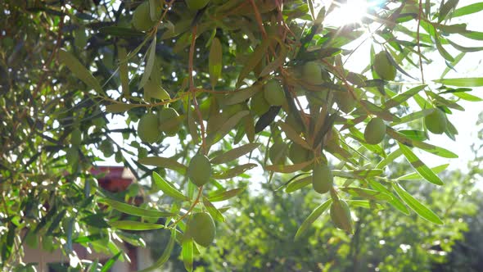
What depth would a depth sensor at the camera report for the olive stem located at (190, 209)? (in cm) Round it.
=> 58 cm
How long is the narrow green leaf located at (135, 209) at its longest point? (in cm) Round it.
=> 5 cm
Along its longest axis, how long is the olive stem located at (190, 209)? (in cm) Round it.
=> 4 cm
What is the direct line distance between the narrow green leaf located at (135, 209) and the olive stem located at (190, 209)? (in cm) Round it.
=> 6 cm
